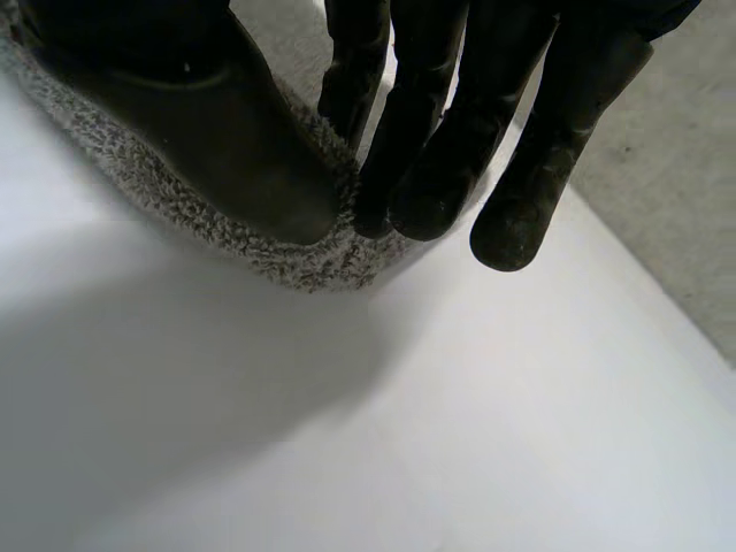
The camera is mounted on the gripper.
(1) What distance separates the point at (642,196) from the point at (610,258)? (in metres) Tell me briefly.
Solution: 0.116 m
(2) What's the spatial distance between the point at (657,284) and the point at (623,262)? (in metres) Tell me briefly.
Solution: Around 0.069 m, point to point.
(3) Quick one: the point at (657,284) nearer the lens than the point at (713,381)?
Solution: No.
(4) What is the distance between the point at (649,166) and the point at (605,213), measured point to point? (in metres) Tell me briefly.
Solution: Approximately 0.073 m.
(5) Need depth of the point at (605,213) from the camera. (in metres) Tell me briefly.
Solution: About 0.582 m from the camera.
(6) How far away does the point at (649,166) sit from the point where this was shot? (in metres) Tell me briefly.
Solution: Around 0.544 m.
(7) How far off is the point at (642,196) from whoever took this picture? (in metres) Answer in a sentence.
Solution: Its depth is about 0.555 m.
